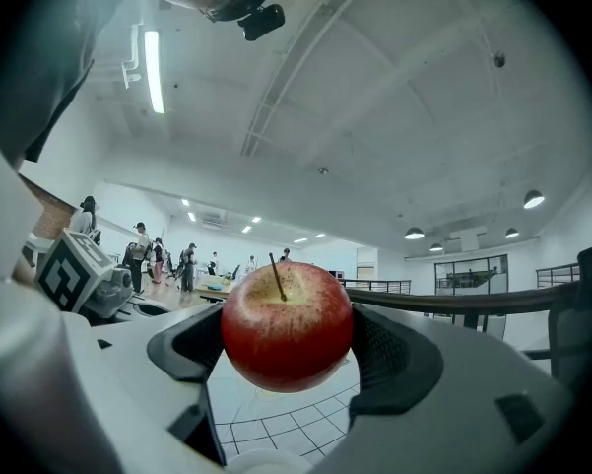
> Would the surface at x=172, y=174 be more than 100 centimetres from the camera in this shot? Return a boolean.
true
